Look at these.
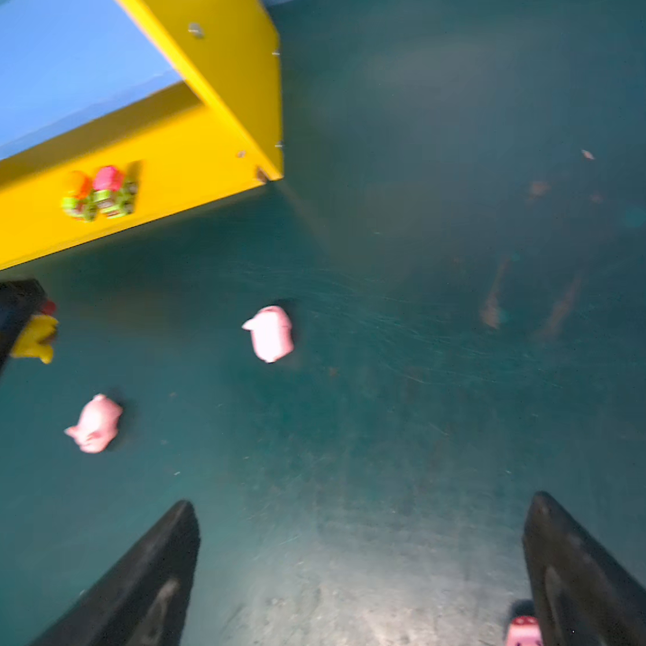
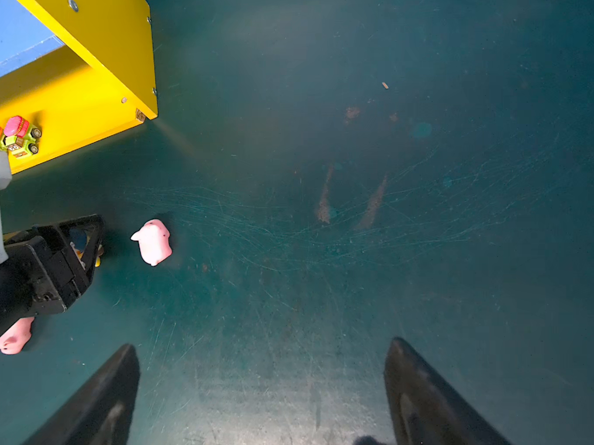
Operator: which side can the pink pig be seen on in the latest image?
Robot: left
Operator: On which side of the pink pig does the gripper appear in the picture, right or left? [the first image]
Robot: right
